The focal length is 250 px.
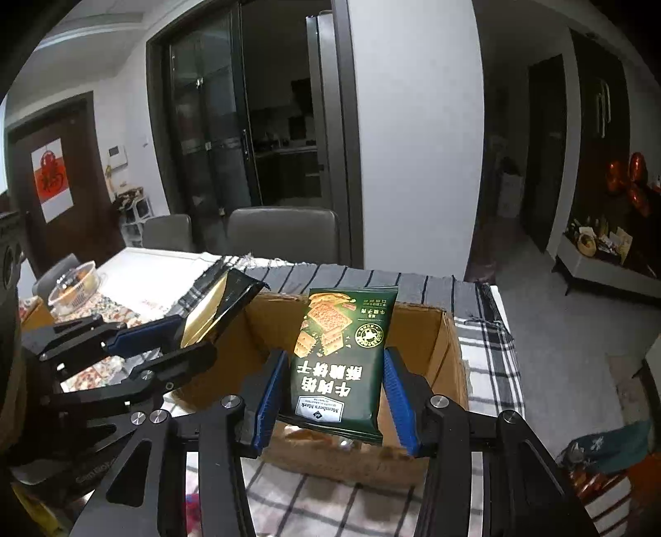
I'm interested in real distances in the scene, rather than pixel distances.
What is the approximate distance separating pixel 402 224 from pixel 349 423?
4.252 feet

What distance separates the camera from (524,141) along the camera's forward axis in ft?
6.933

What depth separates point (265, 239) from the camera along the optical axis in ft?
2.280

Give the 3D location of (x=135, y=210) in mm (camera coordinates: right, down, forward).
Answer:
(-1690, -634, 1609)

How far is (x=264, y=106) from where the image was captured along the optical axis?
2946 mm

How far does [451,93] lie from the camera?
2.646 ft

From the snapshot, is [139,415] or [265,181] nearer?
[139,415]

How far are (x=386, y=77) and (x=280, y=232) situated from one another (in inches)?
35.51

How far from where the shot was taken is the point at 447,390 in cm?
19.7

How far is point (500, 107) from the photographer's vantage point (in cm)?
212.7

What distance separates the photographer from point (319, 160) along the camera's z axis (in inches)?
57.57

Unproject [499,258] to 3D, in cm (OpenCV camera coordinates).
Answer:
(149.0, -23.7, 194.6)

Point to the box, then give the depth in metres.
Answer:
(450, 355), 0.206 metres

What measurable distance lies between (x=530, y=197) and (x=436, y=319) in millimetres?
3158

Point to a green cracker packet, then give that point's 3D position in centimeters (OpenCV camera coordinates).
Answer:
(343, 355), at (0.4, 3.3, 11.7)

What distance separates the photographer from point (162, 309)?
0.516m

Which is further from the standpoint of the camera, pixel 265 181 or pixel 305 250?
pixel 265 181

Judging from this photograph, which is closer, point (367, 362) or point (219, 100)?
point (367, 362)

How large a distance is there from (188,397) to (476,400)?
35.1cm
